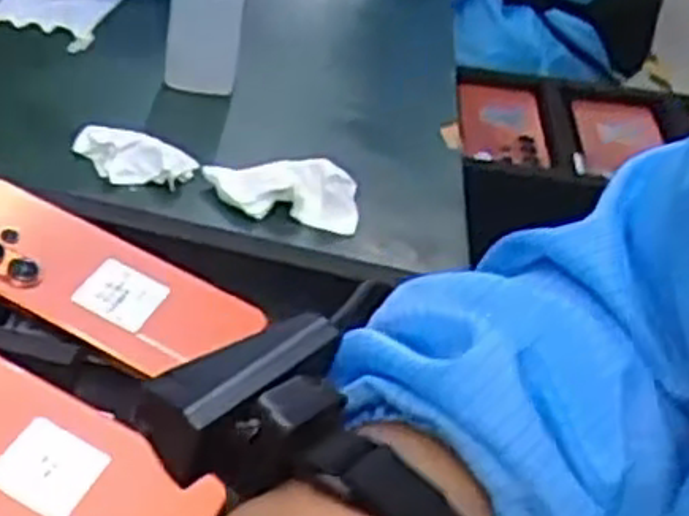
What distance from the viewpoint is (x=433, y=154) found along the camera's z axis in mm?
759

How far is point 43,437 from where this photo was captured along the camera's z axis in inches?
15.19

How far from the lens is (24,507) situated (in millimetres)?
359

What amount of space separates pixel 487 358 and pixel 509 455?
0.094 ft

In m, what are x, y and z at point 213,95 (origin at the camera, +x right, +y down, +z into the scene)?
(-0.100, -0.123, 0.748)

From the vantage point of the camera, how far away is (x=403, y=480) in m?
0.301

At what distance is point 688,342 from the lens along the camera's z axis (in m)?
0.342

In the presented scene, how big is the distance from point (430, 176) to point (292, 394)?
43.3 centimetres

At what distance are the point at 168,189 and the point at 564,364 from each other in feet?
1.119

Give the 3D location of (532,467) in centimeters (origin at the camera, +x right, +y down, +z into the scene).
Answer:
(5.2, 6.0, 30.0)

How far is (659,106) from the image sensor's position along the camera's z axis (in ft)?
3.746

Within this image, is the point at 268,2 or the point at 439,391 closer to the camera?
the point at 439,391

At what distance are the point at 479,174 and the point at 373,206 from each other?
0.975 feet

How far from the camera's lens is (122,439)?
1.326ft

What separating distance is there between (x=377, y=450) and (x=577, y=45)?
1171 millimetres

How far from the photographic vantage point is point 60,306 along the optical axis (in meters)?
0.455

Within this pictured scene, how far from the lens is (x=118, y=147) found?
0.619 m

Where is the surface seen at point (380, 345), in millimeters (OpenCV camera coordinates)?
(11, 29, 332)

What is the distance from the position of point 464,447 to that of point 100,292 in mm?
228
